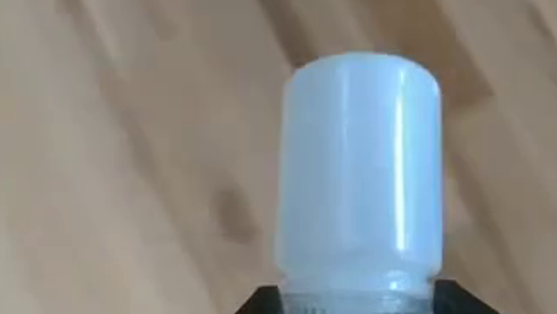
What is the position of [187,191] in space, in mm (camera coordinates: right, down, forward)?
(-47, 19, 296)

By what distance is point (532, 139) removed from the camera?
278 millimetres

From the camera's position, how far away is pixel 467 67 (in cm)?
29.0

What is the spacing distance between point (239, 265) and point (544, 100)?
0.584 feet

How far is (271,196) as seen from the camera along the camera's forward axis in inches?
11.38

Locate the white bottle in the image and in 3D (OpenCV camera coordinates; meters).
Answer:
[362,186], at (0.016, 0.006, 0.103)

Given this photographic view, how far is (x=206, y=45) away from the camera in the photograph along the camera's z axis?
0.311m

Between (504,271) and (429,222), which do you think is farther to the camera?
(504,271)

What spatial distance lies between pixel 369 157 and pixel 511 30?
0.224 m

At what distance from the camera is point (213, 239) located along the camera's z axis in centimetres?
28.9

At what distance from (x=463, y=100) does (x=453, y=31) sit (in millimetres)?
37

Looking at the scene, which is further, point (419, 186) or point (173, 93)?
point (173, 93)

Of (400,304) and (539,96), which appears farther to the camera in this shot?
(539,96)

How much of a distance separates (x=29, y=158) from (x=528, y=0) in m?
0.280

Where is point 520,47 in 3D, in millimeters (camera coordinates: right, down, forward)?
(126, -56, 289)

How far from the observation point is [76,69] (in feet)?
1.043

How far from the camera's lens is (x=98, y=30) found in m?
0.321

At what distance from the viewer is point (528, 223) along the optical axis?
27.1 cm
